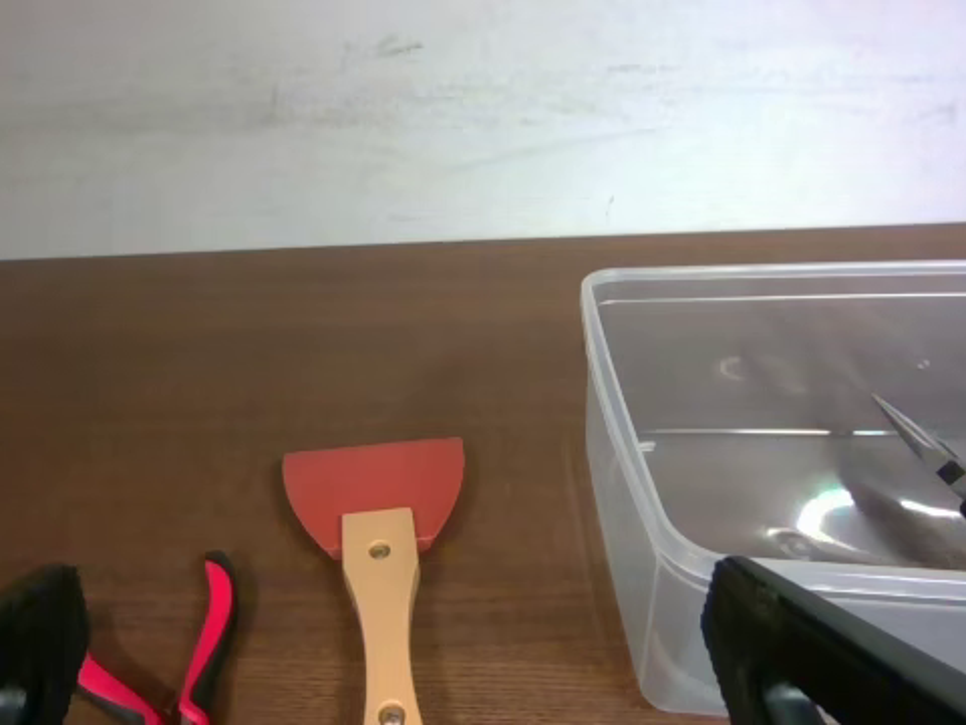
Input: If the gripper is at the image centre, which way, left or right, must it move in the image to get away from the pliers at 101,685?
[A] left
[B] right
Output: B
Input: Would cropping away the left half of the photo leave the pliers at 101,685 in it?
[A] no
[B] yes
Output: A
